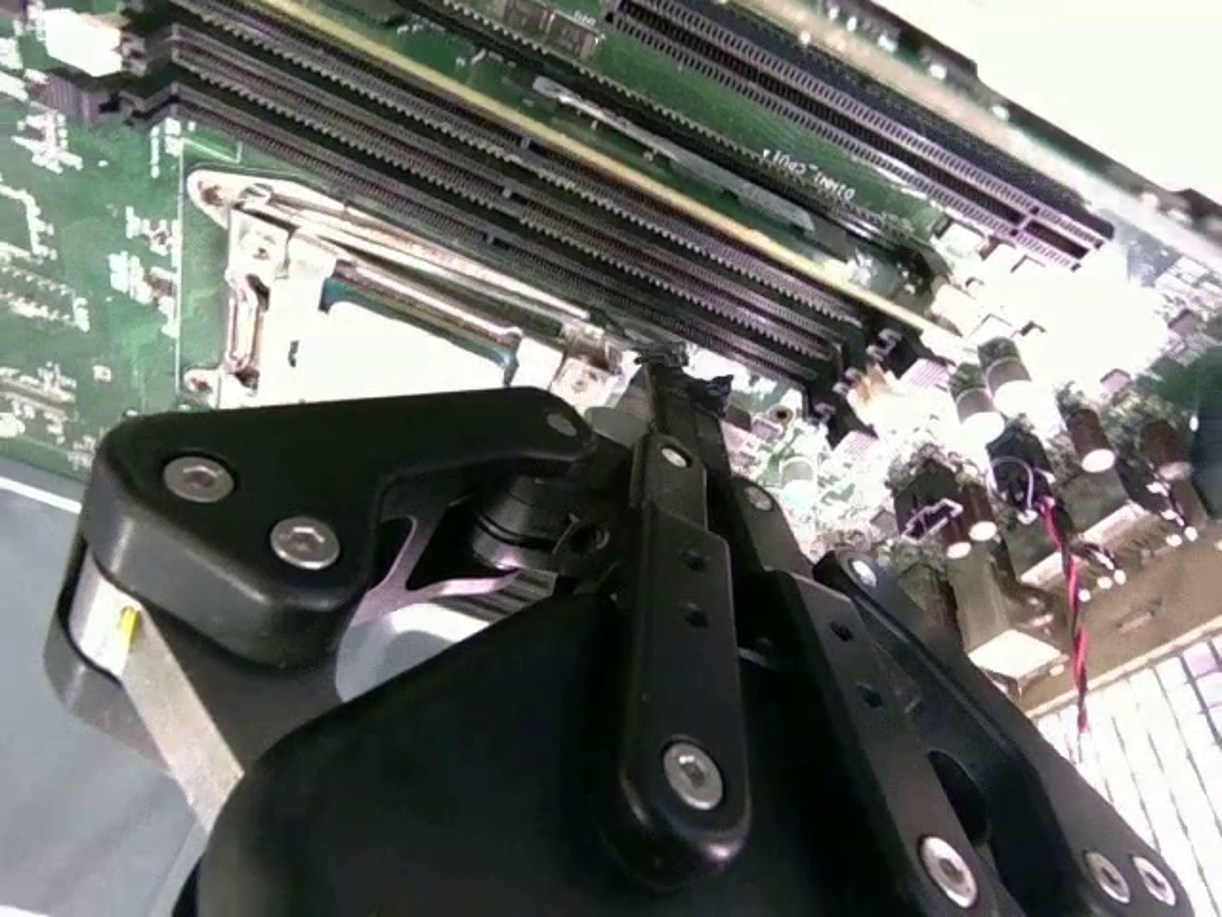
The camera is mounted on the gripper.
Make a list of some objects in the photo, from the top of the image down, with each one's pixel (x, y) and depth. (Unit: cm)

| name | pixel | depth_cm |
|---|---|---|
| black memory slot | [829, 88] | 11.1 |
| black memory slot | [508, 188] | 13.6 |
| black memory slot | [443, 214] | 14.2 |
| black memory slot | [768, 289] | 14.6 |
| black cylindrical capacitor | [1009, 383] | 14.7 |
| black cylindrical capacitor | [978, 415] | 15.3 |
| black cylindrical capacitor | [1091, 444] | 15.3 |
| black cylindrical capacitor | [1161, 446] | 15.4 |
| black cylindrical capacitor | [797, 474] | 17.4 |
| black cylindrical capacitor | [978, 514] | 17.1 |
| black cylindrical capacitor | [955, 539] | 17.5 |
| red and black wire | [1070, 562] | 15.2 |

